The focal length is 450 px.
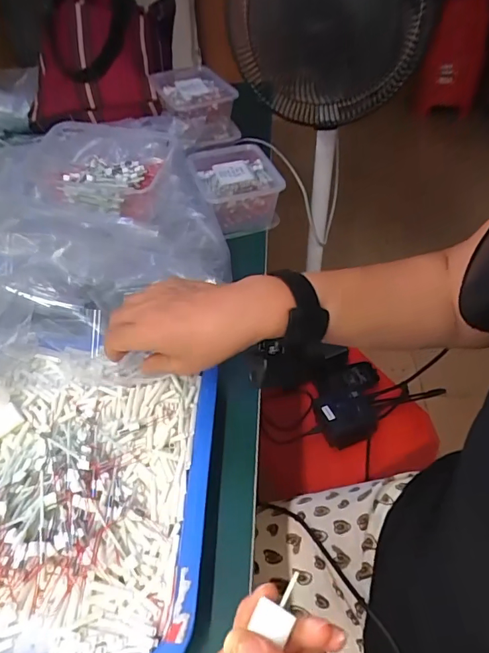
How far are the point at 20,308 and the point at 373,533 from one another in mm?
417

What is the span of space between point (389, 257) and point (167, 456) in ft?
7.843

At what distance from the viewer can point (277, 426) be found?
730 millimetres

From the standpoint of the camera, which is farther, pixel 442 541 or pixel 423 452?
pixel 423 452

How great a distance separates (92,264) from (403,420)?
0.540m

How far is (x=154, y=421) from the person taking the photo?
0.400 metres

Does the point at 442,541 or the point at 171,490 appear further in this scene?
the point at 171,490

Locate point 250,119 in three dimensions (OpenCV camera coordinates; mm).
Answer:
(9, -345, 746)

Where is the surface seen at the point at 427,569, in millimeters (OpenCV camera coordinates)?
(136, 180, 332)

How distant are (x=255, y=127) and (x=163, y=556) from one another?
0.675 metres

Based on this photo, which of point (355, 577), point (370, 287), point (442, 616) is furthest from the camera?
point (355, 577)

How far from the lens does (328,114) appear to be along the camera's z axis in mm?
715

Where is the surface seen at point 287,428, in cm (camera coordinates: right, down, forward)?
(7.0, 16.7, 73.3)

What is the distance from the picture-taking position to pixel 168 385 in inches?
16.59

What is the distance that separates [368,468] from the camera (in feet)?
2.206

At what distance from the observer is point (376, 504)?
0.491 m

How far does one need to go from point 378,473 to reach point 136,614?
0.459 m

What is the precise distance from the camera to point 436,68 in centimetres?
213.4

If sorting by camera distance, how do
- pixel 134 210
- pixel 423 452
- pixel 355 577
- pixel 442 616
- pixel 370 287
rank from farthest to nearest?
pixel 423 452 → pixel 134 210 → pixel 355 577 → pixel 370 287 → pixel 442 616

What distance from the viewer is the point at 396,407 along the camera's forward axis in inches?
28.98

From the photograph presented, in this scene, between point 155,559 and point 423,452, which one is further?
point 423,452

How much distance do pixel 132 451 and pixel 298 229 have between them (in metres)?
0.821

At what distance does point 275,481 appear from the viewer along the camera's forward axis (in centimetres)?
65.4
